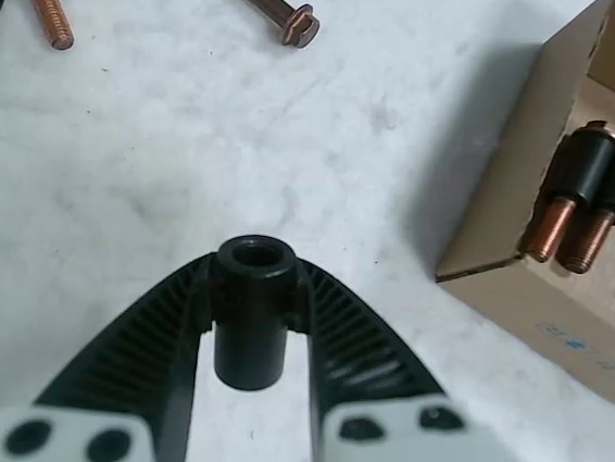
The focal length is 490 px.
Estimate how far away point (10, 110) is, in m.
0.187
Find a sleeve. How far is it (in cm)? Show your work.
Pixel: (250, 321)
Opposite edges: (258, 236), (258, 389)
Size in pixels = 389 - 236 = 153 px
True size ≈ 4.1 cm
Distance = focal length × true size / size in pixels = 490 × 4.1 / 153 = 13.1 cm
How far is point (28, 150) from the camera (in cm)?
18.3
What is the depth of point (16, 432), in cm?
7.3
